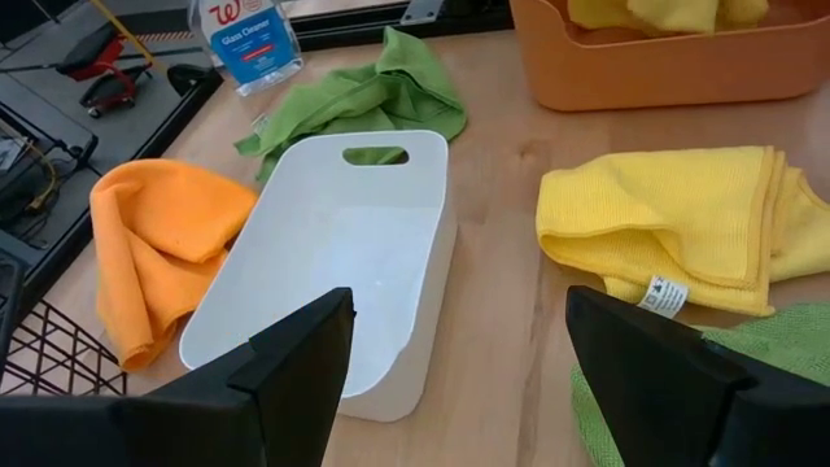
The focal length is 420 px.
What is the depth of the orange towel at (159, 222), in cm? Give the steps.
Real span ≈ 16.4 cm
Edges: (104, 324), (191, 164)
Apparent span = √((191 − 104)² + (324 − 164)²) = 182 px
Depth = focal length × real span ÷ apparent span = 420 × 16.4 ÷ 182 = 37.8 cm
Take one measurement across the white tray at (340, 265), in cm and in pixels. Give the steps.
Real span ≈ 15.1 cm
Edges: (239, 236), (446, 287)
Apparent span = √((446 − 239)² + (287 − 236)²) = 213 px
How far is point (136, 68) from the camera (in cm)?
322.5
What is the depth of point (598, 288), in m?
0.294
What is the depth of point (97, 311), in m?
0.374
